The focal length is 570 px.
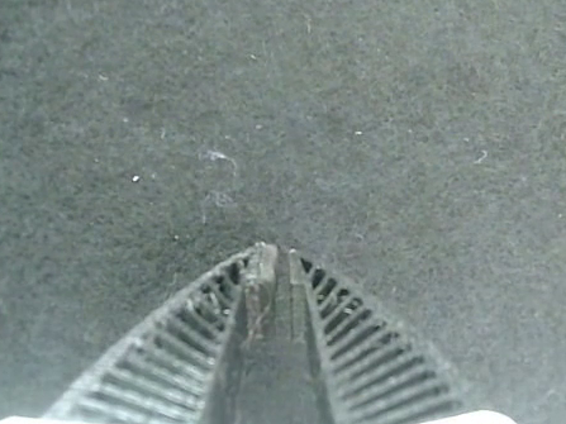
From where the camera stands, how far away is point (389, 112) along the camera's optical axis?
0.479 ft

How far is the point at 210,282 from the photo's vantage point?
0.378 ft

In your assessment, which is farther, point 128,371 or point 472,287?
point 472,287

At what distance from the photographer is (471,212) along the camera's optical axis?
14.3cm

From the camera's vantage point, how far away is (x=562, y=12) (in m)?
0.147

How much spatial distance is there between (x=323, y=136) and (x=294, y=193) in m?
0.016

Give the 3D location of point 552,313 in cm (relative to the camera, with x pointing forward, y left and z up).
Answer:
(14.1, -6.6, -2.5)

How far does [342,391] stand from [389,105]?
0.262 ft

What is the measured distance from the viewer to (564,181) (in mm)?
143

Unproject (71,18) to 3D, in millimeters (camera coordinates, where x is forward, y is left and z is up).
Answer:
(151, 56, 51)

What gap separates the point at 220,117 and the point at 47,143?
0.045m

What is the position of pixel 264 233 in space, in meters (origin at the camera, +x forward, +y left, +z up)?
(0.145, 0.005, -0.005)

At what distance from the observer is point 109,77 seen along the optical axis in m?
0.149

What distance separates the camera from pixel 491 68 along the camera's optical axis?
146 millimetres

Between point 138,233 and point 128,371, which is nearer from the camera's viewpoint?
point 128,371

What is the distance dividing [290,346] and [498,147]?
2.82 inches

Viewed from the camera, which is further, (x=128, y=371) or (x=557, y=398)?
(x=557, y=398)

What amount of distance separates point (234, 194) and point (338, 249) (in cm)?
3.0

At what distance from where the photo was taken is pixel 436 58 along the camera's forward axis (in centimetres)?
14.7

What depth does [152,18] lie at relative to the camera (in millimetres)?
150
